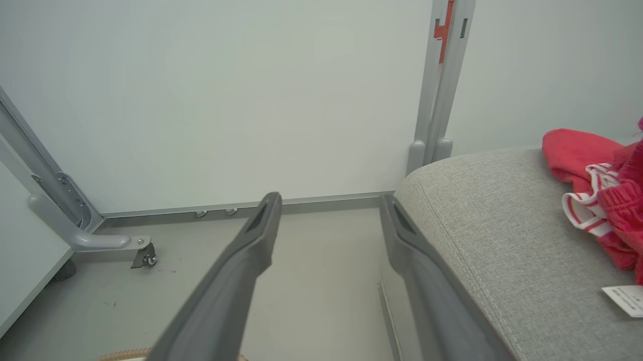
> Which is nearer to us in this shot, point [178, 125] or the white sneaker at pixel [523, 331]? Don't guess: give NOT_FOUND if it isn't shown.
NOT_FOUND
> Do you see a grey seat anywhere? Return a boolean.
true
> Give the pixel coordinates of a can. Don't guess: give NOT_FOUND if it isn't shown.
NOT_FOUND
